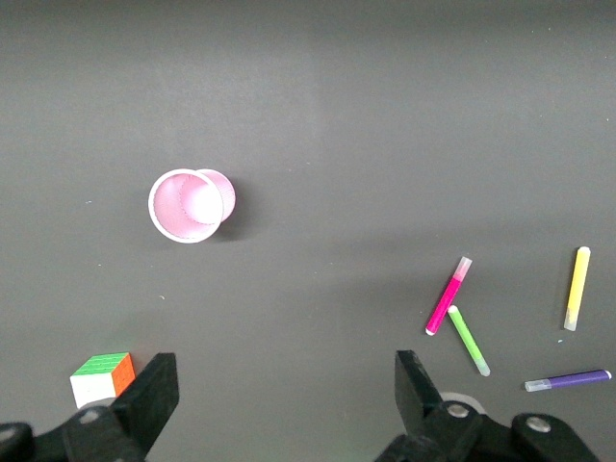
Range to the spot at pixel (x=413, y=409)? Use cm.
The spot at pixel (x=413, y=409) sits about 12.3 cm away.
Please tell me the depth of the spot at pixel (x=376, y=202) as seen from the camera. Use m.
0.546 m.
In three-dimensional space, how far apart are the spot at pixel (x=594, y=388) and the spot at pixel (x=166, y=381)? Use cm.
73.0 cm
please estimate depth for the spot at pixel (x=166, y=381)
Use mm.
I'd say 141 mm.
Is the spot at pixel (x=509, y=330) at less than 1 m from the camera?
Yes.
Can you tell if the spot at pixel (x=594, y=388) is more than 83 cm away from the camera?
No.
